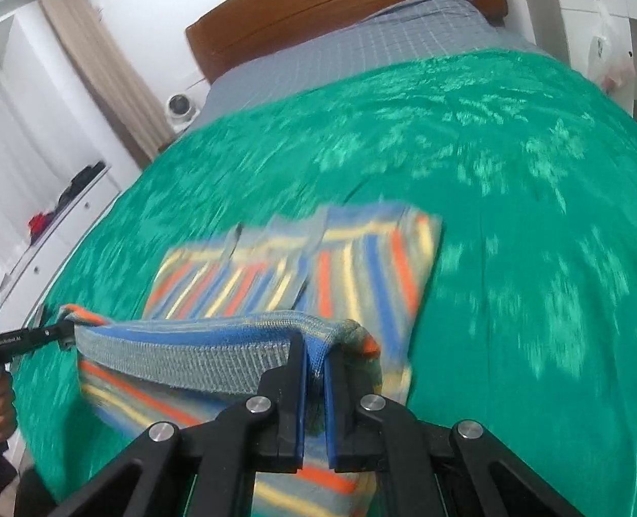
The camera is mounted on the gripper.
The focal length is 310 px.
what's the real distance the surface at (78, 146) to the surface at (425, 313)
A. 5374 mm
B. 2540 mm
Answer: B.
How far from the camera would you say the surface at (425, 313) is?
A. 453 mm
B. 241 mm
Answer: B.
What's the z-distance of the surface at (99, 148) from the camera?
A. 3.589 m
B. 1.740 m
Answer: B.
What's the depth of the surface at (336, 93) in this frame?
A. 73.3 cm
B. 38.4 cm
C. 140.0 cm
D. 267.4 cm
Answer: A.
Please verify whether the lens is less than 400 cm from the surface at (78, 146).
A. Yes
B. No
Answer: A.
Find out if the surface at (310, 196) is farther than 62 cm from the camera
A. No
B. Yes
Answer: A.
